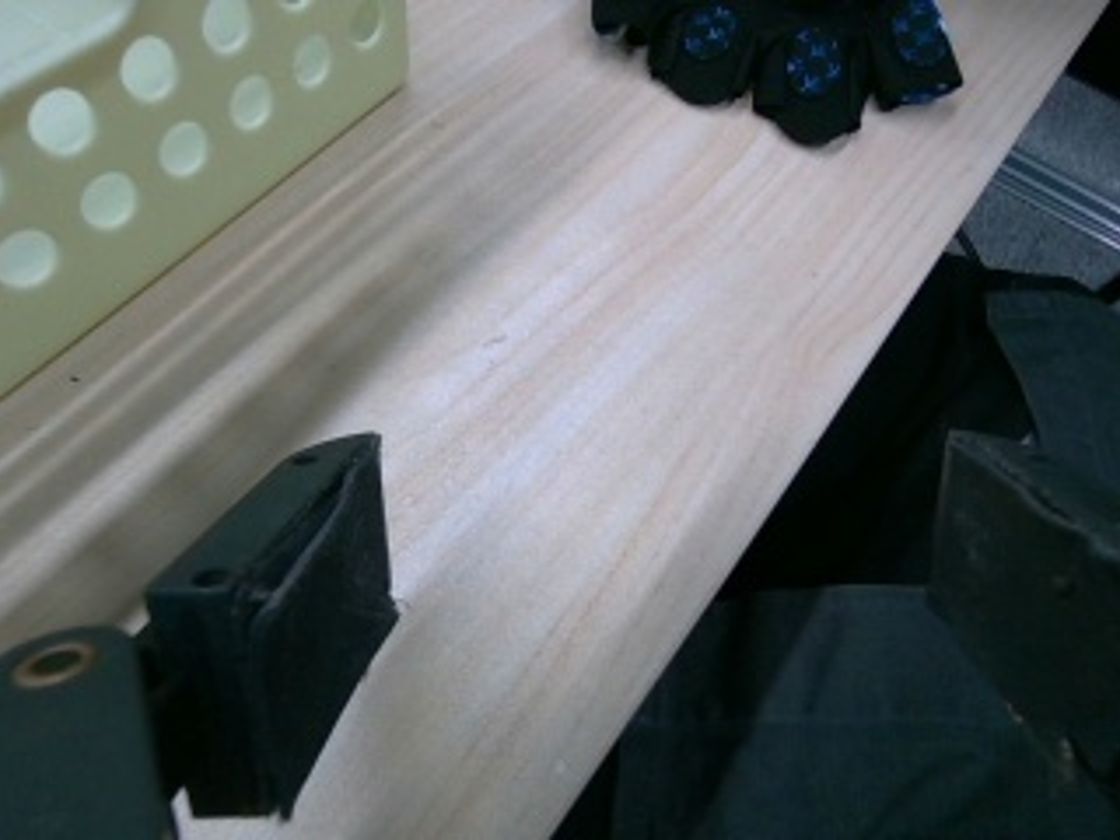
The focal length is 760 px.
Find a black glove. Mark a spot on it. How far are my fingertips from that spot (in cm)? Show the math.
Where the fingertips would meet: at (667, 470), depth: about 11.4 cm
Black glove: at (820, 54), depth: about 17.9 cm
Forward = object depth - fingertip depth = 17.9 - 11.4 = 6.5 cm
Right of the fingertips: about 4.2 cm
Down from the fingertips: about -9.4 cm
Total distance = sqrt(forward^2 + right^2 + down^2) = sqrt(6.5^2 + 4.2^2 + (-9.4)^2) = 12.2 cm
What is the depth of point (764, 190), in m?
0.171
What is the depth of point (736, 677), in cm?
20.7
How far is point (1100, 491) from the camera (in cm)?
8.0
